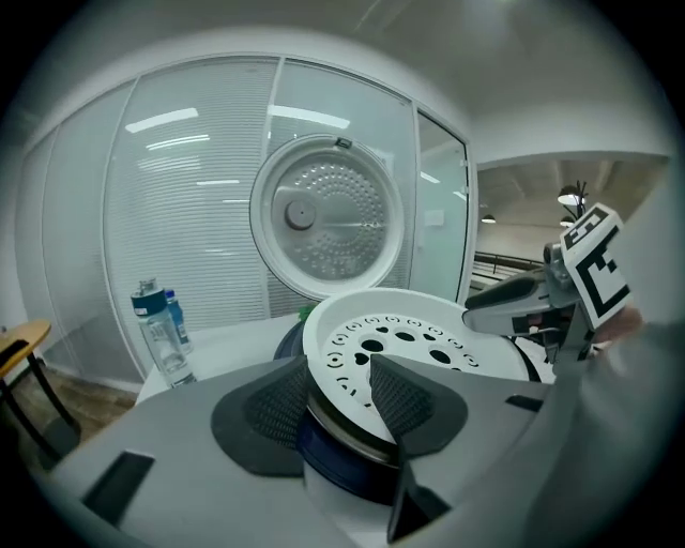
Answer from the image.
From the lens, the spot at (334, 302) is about 17.5cm away.
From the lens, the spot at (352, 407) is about 8.9cm away.
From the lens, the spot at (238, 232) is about 75.6cm away.
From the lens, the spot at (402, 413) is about 6.9cm away.
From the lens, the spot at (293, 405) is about 8.3cm away.
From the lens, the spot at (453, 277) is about 165.5cm away.
